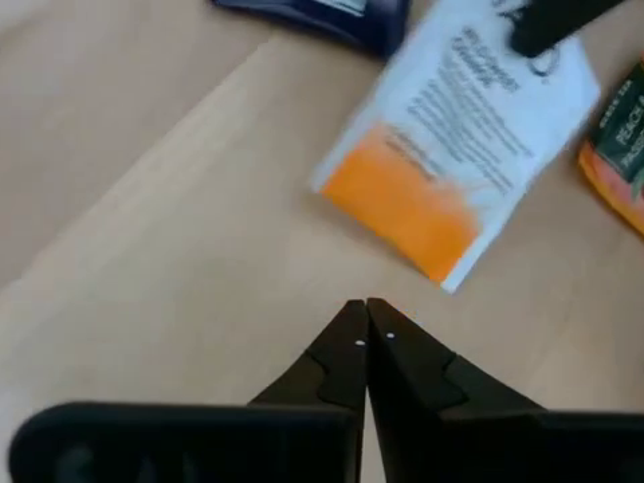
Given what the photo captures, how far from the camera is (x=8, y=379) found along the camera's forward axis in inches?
4.30

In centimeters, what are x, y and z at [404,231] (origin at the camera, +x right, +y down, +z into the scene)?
(2.4, -0.3, 12.8)

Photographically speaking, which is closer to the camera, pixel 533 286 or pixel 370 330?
pixel 370 330

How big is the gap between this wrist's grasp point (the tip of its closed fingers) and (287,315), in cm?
2.7

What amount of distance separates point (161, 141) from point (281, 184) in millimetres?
37

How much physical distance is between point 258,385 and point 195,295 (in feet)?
0.10

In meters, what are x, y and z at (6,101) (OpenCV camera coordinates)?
(-0.086, -0.038, 0.116)

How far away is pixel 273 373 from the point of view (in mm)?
126

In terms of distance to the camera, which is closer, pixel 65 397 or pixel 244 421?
pixel 244 421

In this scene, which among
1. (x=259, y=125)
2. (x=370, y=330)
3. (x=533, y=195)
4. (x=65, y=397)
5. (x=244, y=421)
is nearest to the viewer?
(x=244, y=421)

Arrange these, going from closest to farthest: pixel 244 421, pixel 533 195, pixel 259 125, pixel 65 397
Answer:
1. pixel 244 421
2. pixel 65 397
3. pixel 259 125
4. pixel 533 195

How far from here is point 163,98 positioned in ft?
0.41

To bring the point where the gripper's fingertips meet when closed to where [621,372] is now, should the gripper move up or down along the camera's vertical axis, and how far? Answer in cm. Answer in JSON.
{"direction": "down", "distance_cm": 2.7}

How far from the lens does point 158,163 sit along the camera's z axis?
0.12 m

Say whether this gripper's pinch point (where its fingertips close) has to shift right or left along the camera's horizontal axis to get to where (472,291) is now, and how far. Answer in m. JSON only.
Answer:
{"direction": "right", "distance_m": 0.041}

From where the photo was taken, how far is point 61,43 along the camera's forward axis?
0.396ft

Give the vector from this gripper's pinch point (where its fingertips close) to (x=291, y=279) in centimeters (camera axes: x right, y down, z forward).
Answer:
(-1.8, -0.9, 2.0)

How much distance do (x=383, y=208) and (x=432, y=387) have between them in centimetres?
6.7

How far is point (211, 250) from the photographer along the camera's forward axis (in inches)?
4.93

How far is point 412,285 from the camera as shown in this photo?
5.48 inches

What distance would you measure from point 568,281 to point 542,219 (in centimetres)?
2.4

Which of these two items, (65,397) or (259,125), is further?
(259,125)

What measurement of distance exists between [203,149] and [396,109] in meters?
0.06

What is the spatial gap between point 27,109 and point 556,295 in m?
0.17

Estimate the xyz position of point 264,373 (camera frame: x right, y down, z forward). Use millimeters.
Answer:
(-17, 38, 125)

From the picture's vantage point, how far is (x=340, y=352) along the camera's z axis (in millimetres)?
75

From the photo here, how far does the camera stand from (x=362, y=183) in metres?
0.12
